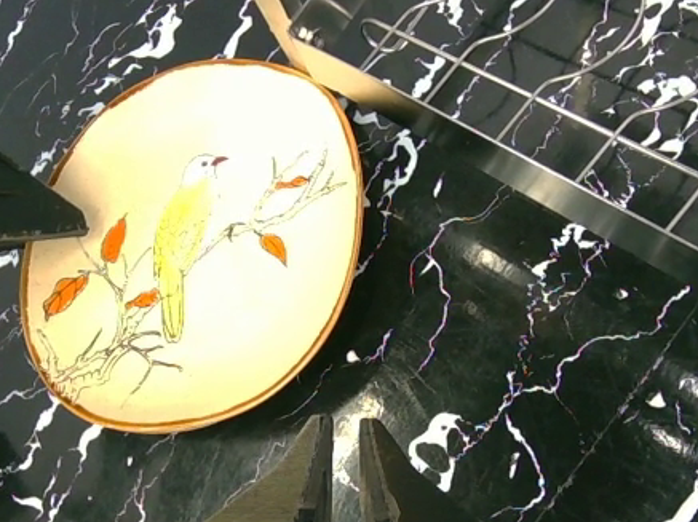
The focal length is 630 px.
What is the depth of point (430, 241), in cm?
30.8
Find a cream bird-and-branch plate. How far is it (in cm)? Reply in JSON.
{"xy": [214, 181], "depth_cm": 33.0}
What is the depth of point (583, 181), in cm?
29.3
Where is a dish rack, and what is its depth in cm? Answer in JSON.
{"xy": [577, 117], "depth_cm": 29.9}
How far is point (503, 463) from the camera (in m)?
0.273
